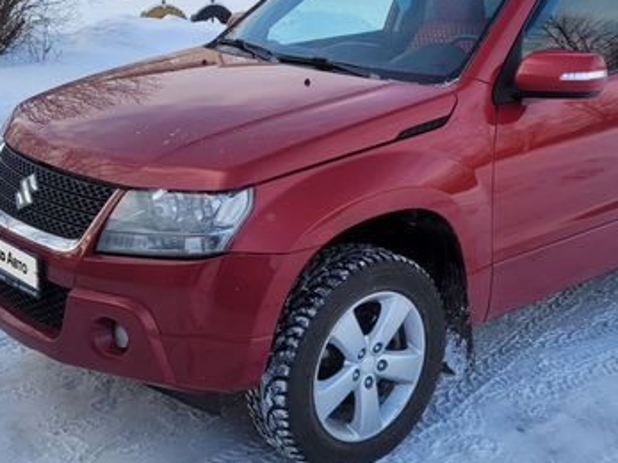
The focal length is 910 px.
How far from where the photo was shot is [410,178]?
9.89ft

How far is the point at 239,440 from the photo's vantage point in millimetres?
3396

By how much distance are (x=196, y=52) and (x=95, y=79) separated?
0.53 meters

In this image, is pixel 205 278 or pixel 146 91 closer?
pixel 205 278

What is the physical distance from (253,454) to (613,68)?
2120mm

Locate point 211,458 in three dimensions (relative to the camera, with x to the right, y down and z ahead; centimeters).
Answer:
(-33, 77, 328)

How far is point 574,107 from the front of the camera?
3502 mm

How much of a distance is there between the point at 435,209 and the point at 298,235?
0.56 meters

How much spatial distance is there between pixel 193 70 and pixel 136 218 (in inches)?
43.7

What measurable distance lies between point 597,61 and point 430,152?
716mm

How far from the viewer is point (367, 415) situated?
3.14m

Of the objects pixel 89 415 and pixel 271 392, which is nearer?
pixel 271 392

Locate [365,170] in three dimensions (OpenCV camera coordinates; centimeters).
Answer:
(18, -20, 293)

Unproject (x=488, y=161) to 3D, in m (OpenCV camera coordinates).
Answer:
(0.65, -0.25, 3.25)

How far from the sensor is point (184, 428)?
3467mm

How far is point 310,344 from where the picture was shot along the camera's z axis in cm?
292

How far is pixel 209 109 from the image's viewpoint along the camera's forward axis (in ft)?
10.3

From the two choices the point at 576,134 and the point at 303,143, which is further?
the point at 576,134

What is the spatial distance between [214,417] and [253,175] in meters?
1.20

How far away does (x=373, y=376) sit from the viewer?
10.3 ft

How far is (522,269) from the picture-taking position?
11.5ft
